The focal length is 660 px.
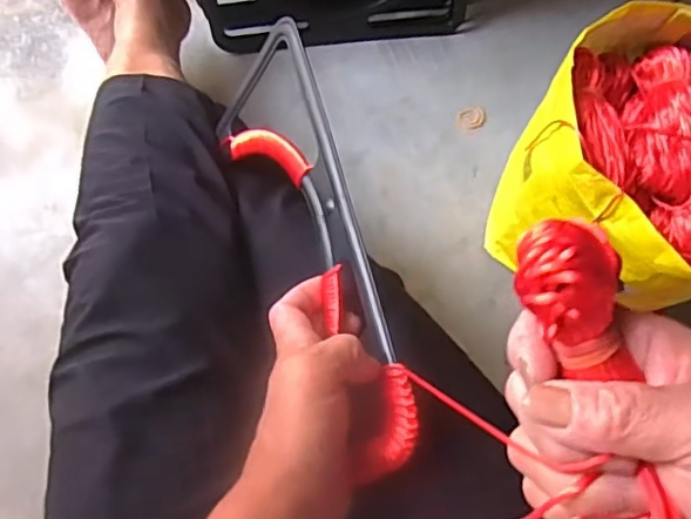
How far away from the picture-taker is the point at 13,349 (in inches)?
30.40

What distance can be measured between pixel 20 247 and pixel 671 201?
71.7cm

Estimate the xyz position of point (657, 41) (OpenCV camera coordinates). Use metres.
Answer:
(0.293, -0.204, 0.624)

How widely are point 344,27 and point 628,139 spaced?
1.301 ft

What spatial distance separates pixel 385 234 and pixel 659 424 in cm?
58.4

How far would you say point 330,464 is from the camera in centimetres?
32.7

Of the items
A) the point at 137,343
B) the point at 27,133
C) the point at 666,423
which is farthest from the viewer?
the point at 27,133

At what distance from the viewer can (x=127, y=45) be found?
643 millimetres

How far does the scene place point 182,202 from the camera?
18.67 inches

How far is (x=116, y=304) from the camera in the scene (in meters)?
0.41

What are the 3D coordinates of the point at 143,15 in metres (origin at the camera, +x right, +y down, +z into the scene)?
(-0.204, -0.246, 0.663)

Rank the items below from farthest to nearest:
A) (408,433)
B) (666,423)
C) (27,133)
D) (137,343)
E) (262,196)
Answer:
1. (27,133)
2. (262,196)
3. (137,343)
4. (408,433)
5. (666,423)

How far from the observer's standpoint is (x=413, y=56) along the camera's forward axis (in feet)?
2.82

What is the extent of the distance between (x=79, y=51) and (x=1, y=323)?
0.36 metres

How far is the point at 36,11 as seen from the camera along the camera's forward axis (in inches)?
33.84

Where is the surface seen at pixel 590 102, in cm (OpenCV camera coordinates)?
(21.8, -13.9, 58.9)

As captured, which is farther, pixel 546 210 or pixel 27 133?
pixel 27 133

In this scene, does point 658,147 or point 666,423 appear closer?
point 666,423

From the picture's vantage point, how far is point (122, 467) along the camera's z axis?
36.6 centimetres

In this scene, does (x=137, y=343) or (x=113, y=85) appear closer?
(x=137, y=343)

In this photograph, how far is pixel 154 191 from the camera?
477 mm

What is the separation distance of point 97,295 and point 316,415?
18.0 centimetres

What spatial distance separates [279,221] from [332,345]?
6.66 inches
